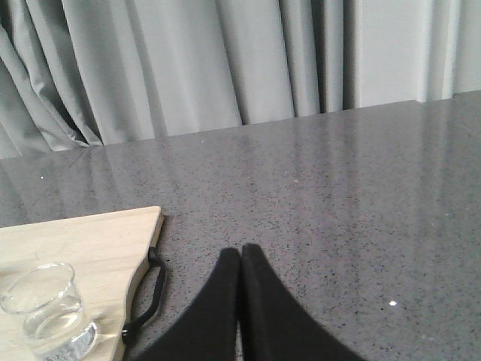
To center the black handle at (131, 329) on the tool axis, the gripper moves 89 mm to the left and 151 mm down.
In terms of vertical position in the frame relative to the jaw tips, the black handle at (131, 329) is further down.
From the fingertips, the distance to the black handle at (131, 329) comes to 223 mm.
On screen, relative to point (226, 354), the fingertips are higher.
